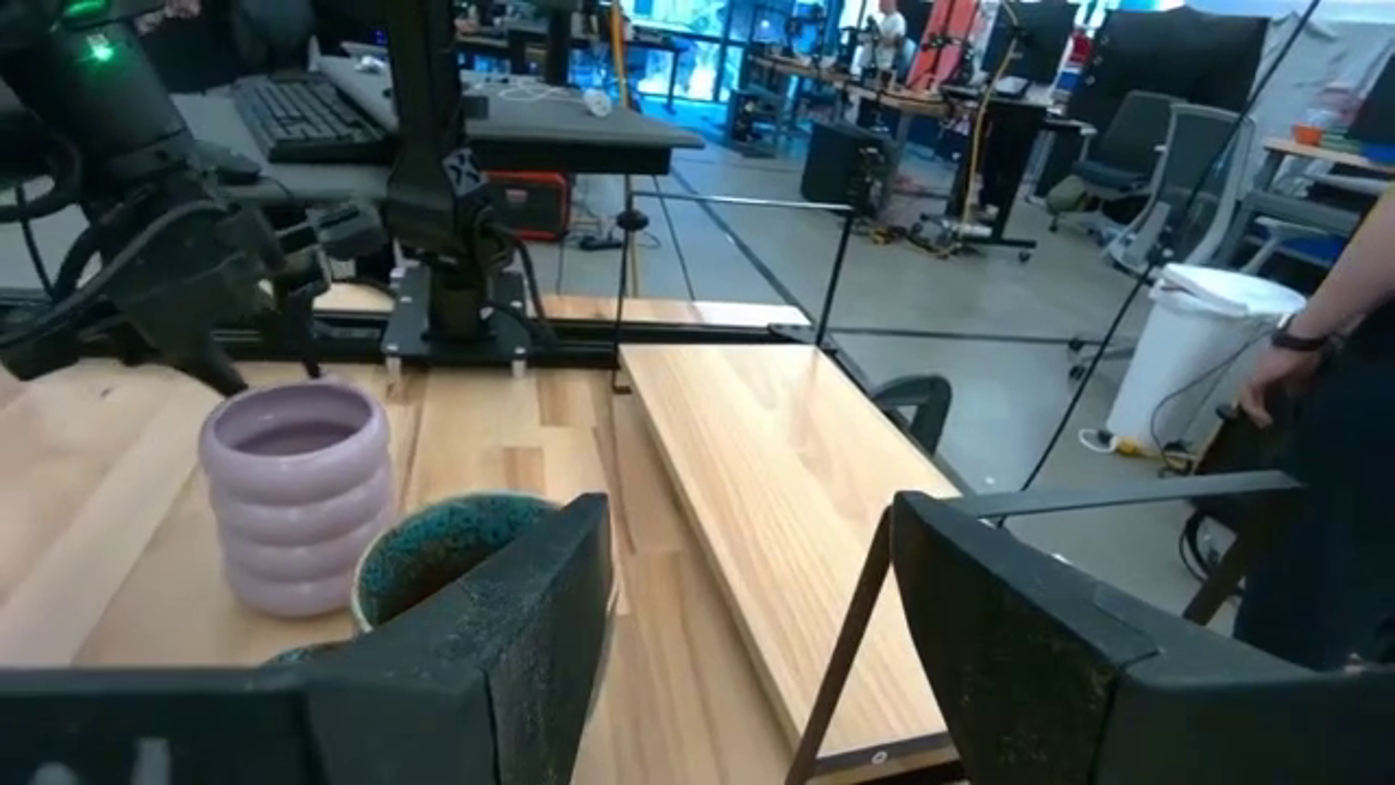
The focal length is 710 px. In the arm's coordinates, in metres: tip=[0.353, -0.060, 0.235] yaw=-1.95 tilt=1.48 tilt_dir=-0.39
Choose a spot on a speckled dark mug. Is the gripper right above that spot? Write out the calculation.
Speckled dark mug: at (458, 530)
Spot straight below the gripper: below the picture
Error right in the picture ≈ -0.093 m
Error up in the picture ≈ 0.164 m
Picture right, in the arm's axes = (cos(yaw), sin(yaw)) = (cos(-1.95), sin(-1.95)) = (-0.370, -0.929)
Picture up, in the arm's axes = (-sin(yaw), cos(yaw)) = (0.929, -0.370)
Move = error right * picture right + error up * picture up = -0.093 * (-0.370, -0.929) + 0.164 * (0.929, -0.370) = (0.187, 0.026) m
Goal = tip + move = (0.353, -0.060) + (0.187, 0.026) = (0.540, -0.034) m
Distance to move = sqrt(0.187^2 + 0.026^2) = 0.189 m
Lined up (within 0.02 m)? 0.189 >= 0.02, so no
